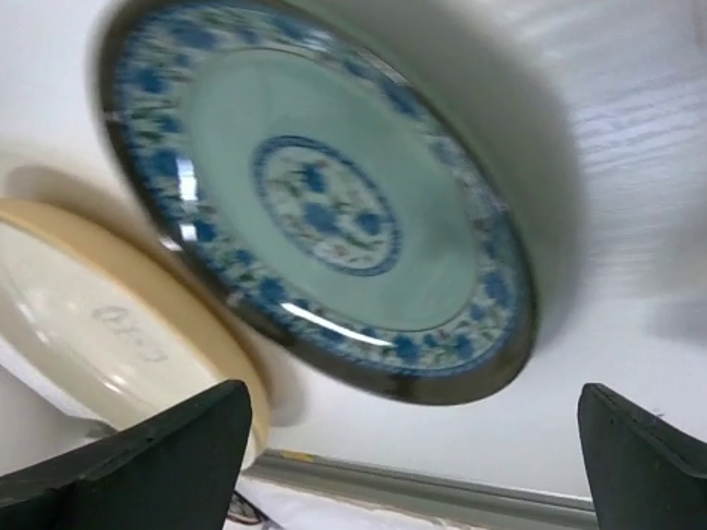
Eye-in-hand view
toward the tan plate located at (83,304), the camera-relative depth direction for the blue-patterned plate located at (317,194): farther
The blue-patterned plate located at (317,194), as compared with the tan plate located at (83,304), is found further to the right in the image.
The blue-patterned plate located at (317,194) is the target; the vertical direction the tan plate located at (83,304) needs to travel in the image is up.
